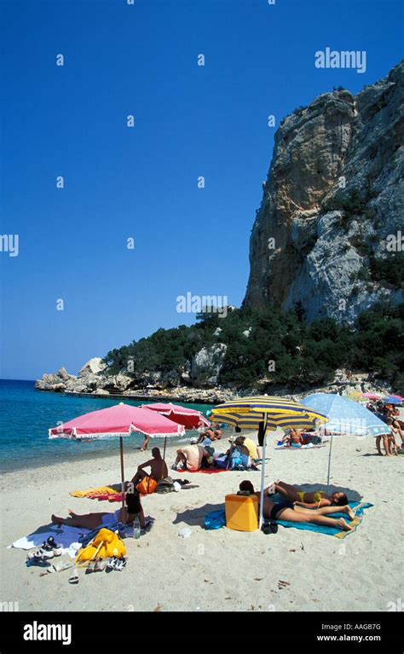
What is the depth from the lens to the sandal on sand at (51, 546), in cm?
654.3
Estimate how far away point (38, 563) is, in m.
6.180
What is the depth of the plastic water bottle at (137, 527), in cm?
708.4
